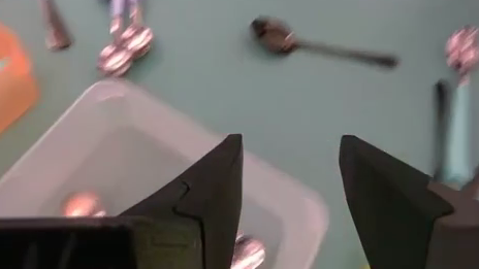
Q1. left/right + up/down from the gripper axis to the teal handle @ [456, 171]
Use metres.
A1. The sideways and vertical offset from the gripper's axis to the teal handle @ [456, 171] is 0.174 m right and 0.125 m down.

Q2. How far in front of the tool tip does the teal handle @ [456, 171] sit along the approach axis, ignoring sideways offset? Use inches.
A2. The forward offset of the teal handle @ [456, 171] from the gripper's fingertips along the tool axis is 6.9 in.

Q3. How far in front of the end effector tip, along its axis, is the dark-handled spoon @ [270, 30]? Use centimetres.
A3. The forward offset of the dark-handled spoon @ [270, 30] from the gripper's fingertips along the tool axis is 24.5 cm.

